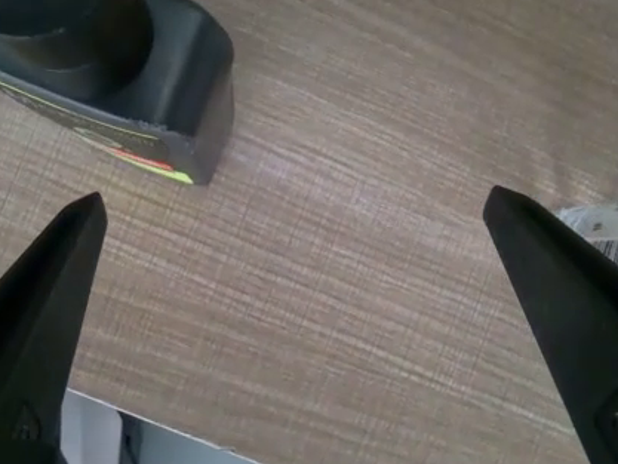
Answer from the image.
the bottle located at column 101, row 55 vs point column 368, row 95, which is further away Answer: Point column 368, row 95 sits farther back.
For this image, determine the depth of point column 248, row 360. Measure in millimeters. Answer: Point column 248, row 360 sits about 209 mm away.
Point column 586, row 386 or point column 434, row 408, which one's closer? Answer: Closer: point column 586, row 386
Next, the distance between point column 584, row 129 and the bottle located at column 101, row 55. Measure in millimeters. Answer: 221 mm or so.
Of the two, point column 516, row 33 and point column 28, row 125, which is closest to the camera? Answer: Point column 28, row 125 is the nearer one.
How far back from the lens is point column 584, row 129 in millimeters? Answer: Around 232 mm.
